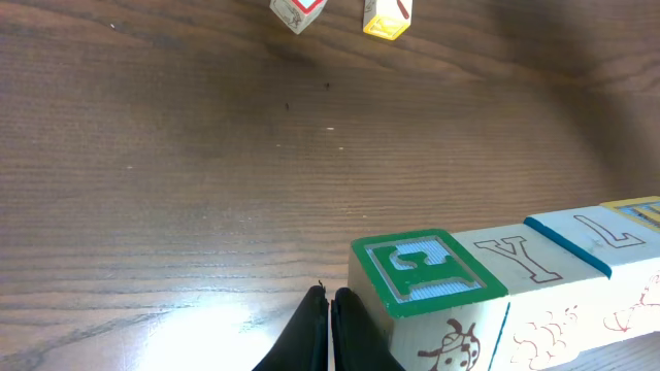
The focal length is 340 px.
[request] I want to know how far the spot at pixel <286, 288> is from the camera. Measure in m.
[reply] 0.249 metres, roughly.
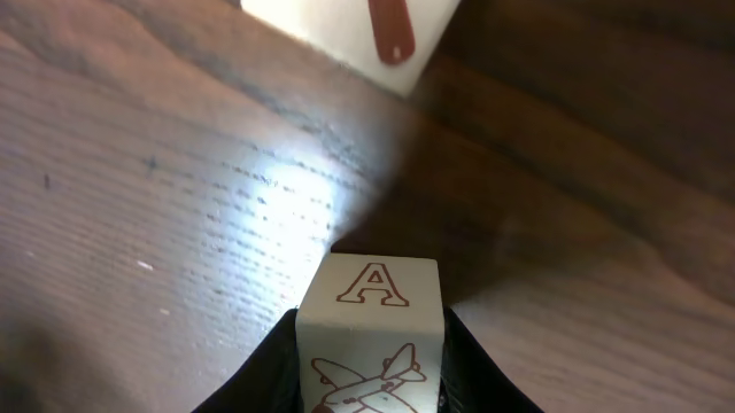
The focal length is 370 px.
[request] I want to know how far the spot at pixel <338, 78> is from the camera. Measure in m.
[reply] 0.087 metres, roughly.
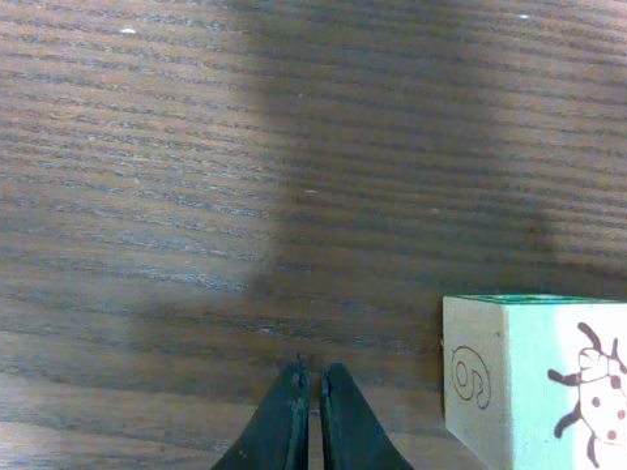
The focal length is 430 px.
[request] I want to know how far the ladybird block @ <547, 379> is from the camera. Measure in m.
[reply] 0.074 metres, roughly.
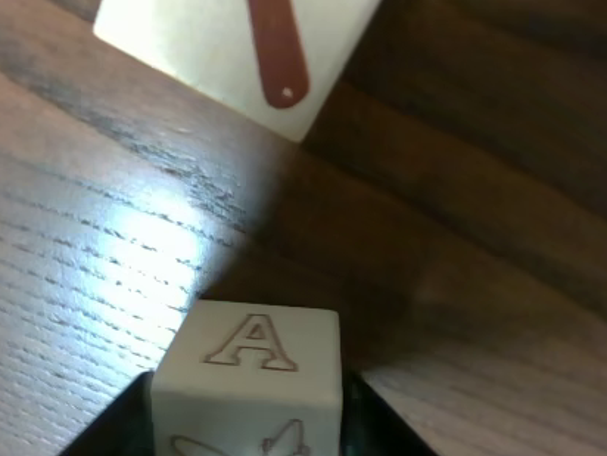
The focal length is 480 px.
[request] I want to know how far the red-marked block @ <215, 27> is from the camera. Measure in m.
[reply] 0.056 metres, roughly.
